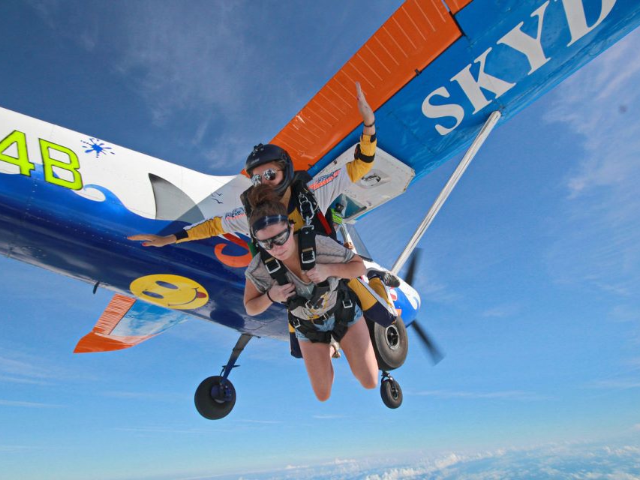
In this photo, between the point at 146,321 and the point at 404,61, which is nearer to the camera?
the point at 404,61

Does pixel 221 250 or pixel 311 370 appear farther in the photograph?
pixel 221 250

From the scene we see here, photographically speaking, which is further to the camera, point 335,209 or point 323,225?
point 335,209

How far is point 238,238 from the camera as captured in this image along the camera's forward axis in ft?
16.9

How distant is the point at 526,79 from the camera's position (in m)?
4.69

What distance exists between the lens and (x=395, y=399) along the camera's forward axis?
231 inches

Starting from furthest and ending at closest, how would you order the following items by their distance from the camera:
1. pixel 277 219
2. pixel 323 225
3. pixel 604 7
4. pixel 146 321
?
pixel 146 321, pixel 604 7, pixel 323 225, pixel 277 219

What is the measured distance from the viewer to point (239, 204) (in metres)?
5.31

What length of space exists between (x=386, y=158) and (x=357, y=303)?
2.68m

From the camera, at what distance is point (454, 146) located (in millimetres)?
5422

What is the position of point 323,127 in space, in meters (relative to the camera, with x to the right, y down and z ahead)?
(0.04, -1.47, 5.06)

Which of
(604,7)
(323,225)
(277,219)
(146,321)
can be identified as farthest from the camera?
(146,321)

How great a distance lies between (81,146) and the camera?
4.63 metres

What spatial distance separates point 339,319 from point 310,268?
84 centimetres

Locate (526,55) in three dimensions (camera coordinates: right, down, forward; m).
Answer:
(2.40, -2.14, 4.44)

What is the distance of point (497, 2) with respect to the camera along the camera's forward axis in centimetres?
403

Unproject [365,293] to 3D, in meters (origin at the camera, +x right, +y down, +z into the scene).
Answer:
(0.39, 0.46, 3.33)

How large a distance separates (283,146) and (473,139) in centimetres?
247

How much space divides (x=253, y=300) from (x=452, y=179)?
2946mm

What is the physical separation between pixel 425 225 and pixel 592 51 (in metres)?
2.95

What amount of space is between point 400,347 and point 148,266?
3395mm

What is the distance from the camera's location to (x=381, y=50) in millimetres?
4383

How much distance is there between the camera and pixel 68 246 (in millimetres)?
4415
